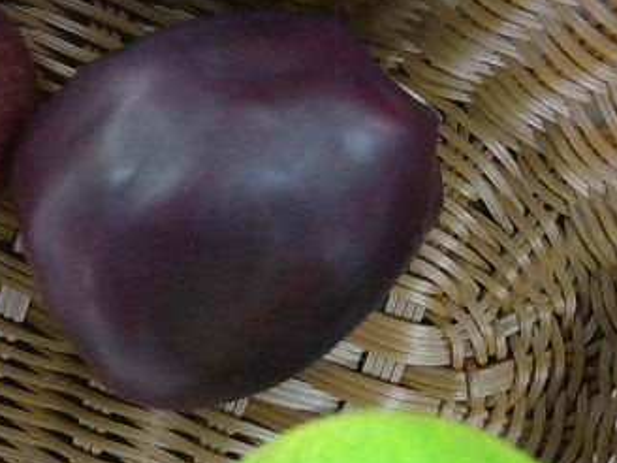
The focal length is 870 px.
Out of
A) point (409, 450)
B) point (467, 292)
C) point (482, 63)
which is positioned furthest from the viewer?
point (467, 292)

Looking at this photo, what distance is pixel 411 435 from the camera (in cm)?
15.1

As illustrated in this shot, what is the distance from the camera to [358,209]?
163mm

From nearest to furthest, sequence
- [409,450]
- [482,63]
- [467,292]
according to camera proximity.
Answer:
[409,450], [482,63], [467,292]

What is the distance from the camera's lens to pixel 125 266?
16.1 centimetres

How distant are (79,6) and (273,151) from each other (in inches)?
3.69

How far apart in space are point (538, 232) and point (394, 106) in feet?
0.270

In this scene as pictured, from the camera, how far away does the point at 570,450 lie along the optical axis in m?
0.238

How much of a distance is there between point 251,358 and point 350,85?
5.7cm

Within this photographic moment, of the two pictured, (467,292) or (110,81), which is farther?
(467,292)

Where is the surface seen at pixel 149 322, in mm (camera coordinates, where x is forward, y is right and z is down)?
(166, -30, 17)

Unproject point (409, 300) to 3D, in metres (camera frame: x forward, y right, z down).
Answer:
(0.234, 0.027, 0.018)

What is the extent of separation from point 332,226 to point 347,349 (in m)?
0.081

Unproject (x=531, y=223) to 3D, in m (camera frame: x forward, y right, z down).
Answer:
(0.231, 0.059, -0.002)

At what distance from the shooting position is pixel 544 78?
20.0cm

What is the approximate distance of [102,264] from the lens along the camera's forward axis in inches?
6.39

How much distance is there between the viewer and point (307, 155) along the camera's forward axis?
159 mm

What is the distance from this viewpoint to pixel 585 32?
0.596 feet

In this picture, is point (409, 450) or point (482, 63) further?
point (482, 63)

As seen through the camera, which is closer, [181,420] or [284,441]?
[284,441]

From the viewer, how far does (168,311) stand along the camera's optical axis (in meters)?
0.165

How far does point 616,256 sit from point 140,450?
5.39 inches

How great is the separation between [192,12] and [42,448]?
5.01 inches
